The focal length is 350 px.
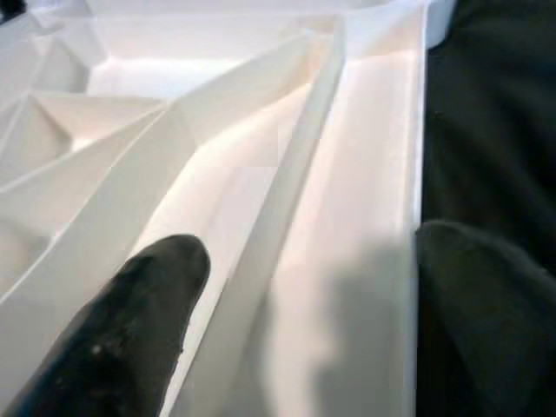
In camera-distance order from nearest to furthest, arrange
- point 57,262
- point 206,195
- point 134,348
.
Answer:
point 134,348 → point 57,262 → point 206,195

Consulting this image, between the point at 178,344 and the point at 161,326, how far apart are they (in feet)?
0.04

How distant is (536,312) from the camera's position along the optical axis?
0.06 metres

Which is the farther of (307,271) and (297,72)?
(297,72)

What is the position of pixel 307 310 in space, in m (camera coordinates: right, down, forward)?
(0.010, 0.040, 0.132)

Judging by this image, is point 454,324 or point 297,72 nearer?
point 454,324

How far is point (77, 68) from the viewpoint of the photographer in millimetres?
264

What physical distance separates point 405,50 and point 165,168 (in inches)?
6.71

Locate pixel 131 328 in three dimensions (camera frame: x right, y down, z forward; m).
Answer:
(-0.027, 0.022, 0.063)

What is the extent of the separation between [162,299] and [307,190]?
0.11 meters

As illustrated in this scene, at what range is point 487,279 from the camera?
0.236 ft

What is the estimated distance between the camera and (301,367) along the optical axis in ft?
0.39

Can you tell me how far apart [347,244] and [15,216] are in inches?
5.71

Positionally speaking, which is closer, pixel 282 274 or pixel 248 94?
pixel 282 274

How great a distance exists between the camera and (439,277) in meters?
0.09

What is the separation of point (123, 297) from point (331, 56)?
19.1 centimetres

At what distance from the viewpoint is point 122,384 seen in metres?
0.06

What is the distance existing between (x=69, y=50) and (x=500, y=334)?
0.32 metres

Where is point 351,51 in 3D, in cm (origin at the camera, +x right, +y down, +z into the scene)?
(4.7, -10.1, 22.9)

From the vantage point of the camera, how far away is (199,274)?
0.10 m

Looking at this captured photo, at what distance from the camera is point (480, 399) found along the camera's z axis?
70mm

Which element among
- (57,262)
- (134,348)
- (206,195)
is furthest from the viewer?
(206,195)

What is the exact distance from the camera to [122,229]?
0.16m
